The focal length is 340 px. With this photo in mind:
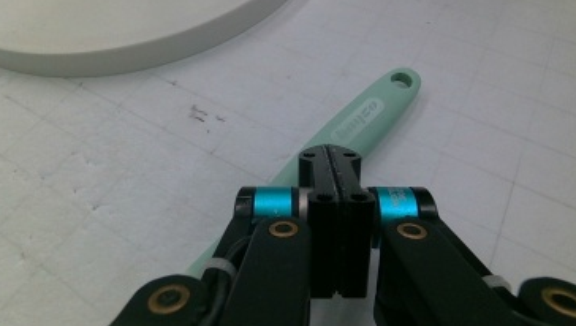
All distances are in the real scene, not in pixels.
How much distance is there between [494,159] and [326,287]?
0.254ft

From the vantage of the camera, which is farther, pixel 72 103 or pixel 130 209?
pixel 72 103

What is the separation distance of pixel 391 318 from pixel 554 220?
0.071 metres

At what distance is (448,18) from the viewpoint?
0.496 feet

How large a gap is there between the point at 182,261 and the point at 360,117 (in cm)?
7.4

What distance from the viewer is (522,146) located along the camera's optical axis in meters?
0.118

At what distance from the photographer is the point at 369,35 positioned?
14.9cm

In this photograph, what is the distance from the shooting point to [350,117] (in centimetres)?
11.5

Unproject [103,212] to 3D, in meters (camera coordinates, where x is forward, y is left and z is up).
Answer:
(0.115, 0.061, -0.017)

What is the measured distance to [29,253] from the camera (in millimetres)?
109

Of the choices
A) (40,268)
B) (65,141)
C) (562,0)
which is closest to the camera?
(40,268)

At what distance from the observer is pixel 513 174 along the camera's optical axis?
0.112 meters

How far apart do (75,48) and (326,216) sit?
0.127 metres

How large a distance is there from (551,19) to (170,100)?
167mm

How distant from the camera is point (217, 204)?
0.114 meters

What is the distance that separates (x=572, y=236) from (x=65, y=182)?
166mm

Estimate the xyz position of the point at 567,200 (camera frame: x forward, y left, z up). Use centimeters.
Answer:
(10.7, -8.9, -1.2)

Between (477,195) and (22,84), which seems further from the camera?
(22,84)

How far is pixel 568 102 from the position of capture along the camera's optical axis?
12.5 centimetres

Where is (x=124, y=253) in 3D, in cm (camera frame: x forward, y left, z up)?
(10.7, 5.1, -2.8)

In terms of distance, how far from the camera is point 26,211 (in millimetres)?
117

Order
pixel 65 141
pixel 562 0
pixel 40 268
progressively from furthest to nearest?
pixel 562 0
pixel 65 141
pixel 40 268

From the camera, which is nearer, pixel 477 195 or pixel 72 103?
pixel 477 195
